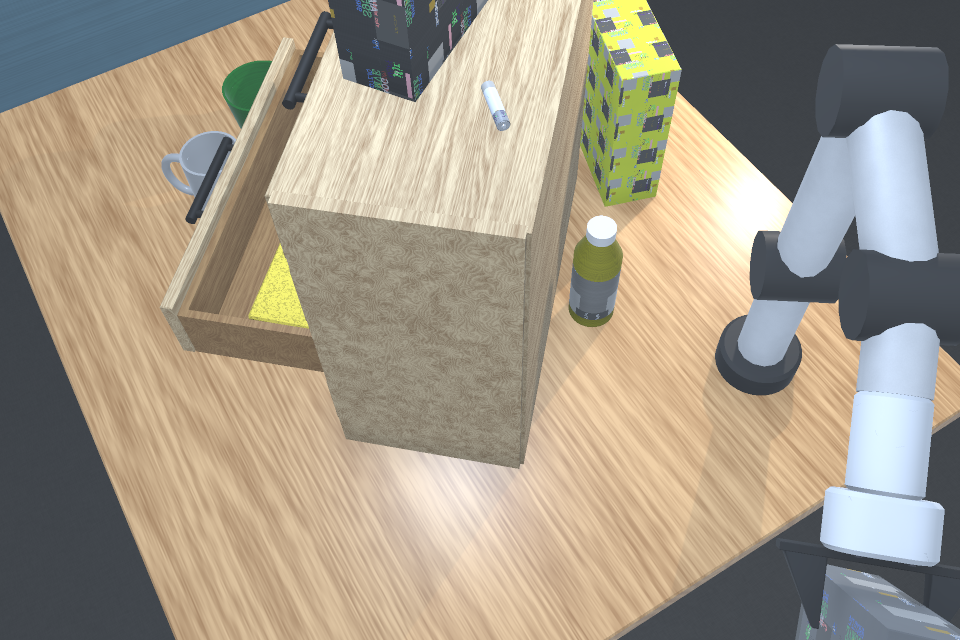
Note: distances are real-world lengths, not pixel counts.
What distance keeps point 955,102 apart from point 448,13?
2249mm

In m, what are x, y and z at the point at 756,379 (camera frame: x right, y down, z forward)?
(0.286, 0.061, 0.967)

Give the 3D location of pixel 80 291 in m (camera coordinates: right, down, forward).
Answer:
(-0.465, -0.033, 1.090)

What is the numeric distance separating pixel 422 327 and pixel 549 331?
0.311m

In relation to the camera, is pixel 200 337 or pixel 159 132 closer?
pixel 200 337

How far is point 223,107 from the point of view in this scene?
4.095 feet

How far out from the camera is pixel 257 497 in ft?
3.100

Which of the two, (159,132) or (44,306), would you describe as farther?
(159,132)

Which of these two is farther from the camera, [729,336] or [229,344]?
[729,336]

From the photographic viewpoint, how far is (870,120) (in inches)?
25.72

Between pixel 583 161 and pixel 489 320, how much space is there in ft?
1.665

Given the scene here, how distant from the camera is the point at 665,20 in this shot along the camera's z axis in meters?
2.715

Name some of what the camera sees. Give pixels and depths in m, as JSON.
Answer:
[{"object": "battery", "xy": [495, 106], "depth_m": 0.691}, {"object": "box", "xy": [627, 100], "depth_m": 0.995}]

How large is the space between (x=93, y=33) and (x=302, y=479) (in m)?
0.780

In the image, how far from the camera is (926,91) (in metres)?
0.641

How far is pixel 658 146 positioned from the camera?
1.068 meters

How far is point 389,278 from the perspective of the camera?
27.90 inches

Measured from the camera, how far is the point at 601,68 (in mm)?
1031
